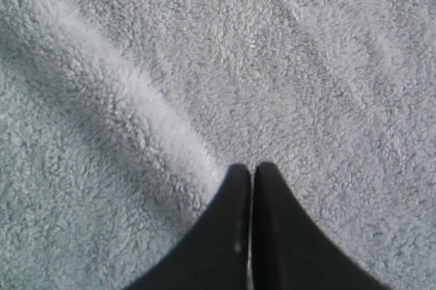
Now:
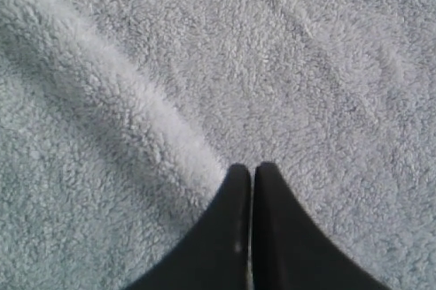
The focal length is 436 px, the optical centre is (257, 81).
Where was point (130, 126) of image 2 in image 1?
[114, 112]
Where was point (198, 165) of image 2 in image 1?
[183, 151]
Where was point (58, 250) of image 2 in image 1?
[40, 237]
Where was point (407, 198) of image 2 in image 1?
[393, 183]
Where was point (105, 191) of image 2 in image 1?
[89, 177]
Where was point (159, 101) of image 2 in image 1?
[143, 86]
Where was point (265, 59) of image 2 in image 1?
[252, 44]
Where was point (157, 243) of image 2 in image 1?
[142, 229]
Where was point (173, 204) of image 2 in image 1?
[158, 190]
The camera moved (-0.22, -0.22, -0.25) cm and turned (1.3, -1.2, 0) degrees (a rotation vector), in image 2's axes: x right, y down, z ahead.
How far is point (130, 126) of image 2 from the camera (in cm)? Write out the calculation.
In image 1: (114, 112)
Lens distortion: small
With the camera's turn undone = (114, 112) rotated by (-1.3, 1.2, 0) degrees = (124, 122)
Parallax in x = 124 - 130 = -6 px, too small to triangulate
Estimated depth ≈ 19.5 cm
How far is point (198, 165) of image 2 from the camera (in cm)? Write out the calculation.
In image 1: (183, 151)
Lens distortion: small
With the camera's turn undone = (183, 151) rotated by (-1.3, 1.2, 0) degrees = (192, 161)
Parallax in x = 192 - 198 = -6 px, too small to triangulate
Estimated depth ≈ 19.3 cm
